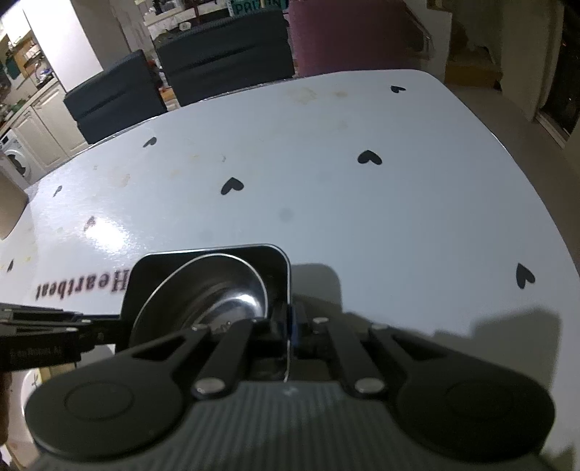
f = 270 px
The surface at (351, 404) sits 53 mm from the camera.
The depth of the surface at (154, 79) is 620 mm.
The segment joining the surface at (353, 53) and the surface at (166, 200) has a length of 1632 mm.
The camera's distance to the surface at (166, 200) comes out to 291 mm.
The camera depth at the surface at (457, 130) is 290 mm.
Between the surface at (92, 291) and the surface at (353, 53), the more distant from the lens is the surface at (353, 53).
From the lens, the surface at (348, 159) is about 278 mm away.
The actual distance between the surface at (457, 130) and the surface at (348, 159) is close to 174 mm.
